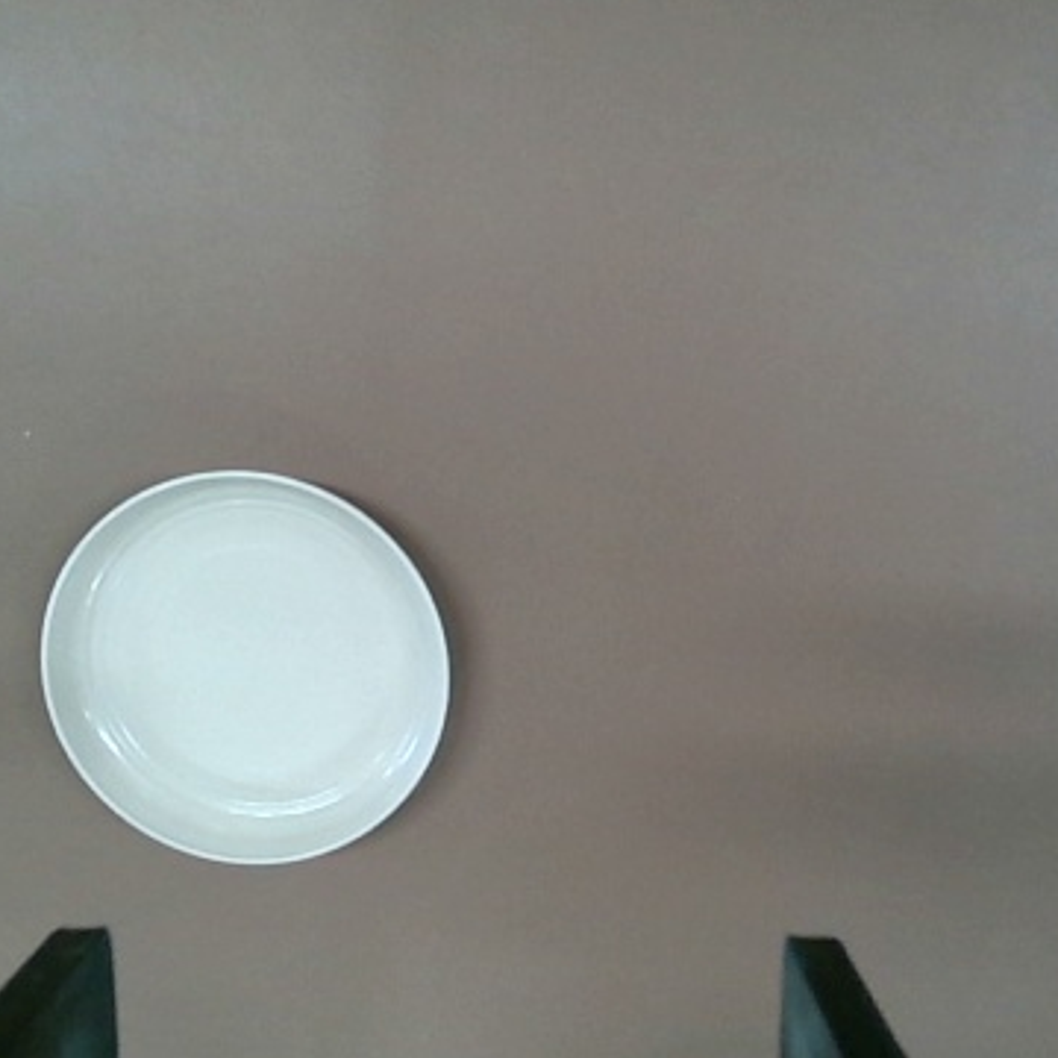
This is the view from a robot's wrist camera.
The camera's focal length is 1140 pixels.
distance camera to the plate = 56.9cm
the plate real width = 19.8cm
